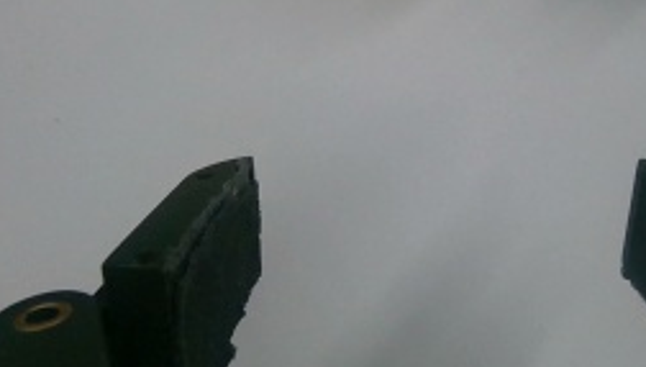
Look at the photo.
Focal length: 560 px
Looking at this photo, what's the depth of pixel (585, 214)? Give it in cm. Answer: 20.6 centimetres.
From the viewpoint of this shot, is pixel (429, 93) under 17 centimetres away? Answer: Nope.
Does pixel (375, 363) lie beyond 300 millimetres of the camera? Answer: Nope.
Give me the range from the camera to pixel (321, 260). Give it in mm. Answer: 198 millimetres.
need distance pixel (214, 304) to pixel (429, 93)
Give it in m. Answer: 0.179 metres.
